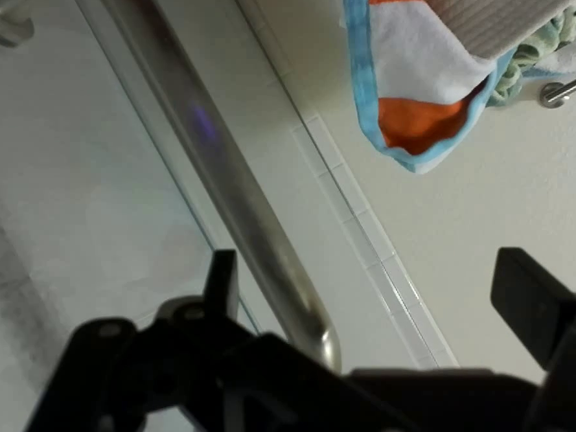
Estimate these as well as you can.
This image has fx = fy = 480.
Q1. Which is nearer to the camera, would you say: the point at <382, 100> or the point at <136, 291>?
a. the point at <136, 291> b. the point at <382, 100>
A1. a. the point at <136, 291>

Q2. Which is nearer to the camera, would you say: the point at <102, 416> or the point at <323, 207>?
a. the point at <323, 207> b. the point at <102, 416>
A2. b. the point at <102, 416>

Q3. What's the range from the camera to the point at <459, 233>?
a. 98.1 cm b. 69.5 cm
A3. a. 98.1 cm

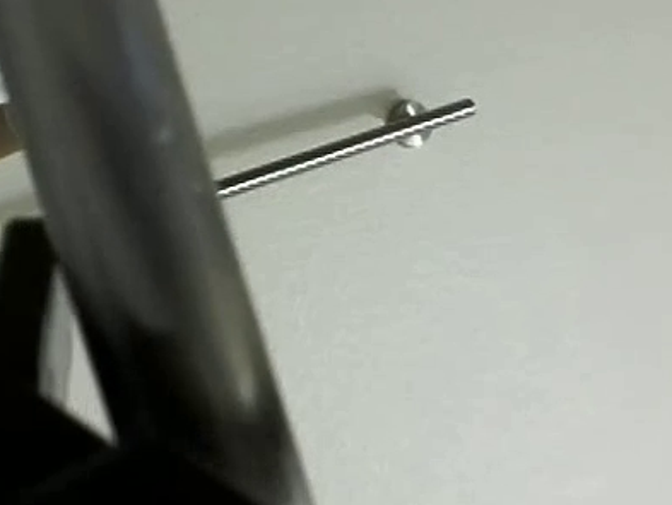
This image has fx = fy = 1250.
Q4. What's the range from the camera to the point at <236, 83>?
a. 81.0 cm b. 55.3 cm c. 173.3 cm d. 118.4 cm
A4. d. 118.4 cm

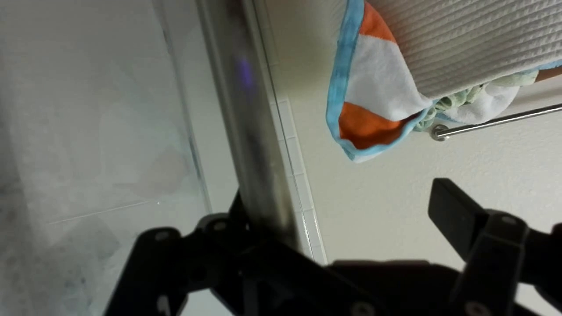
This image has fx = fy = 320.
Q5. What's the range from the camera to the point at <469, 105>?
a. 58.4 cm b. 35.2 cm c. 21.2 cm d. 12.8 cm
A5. a. 58.4 cm

